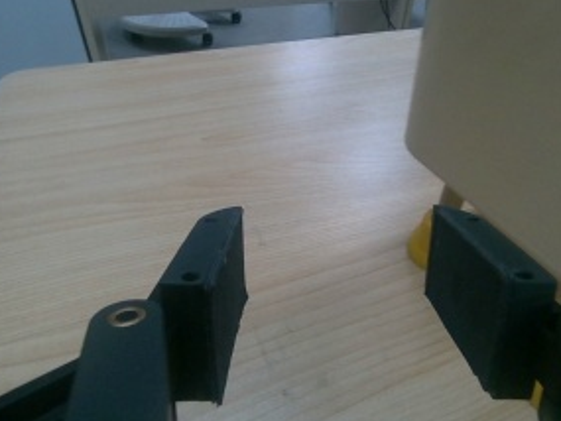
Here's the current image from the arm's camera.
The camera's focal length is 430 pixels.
point column 235, row 193 depth:
300 mm
real distance point column 48, row 58 to point column 187, row 56:
1096 mm
line length point column 235, row 193 to point column 313, row 205:
55 mm
far object point column 313, row 205 vs point column 58, row 71:
Point column 58, row 71
point column 48, row 58 behind point column 187, row 56 (depth):
860 mm
Distance (point column 58, row 71, point column 73, row 254):
265 mm
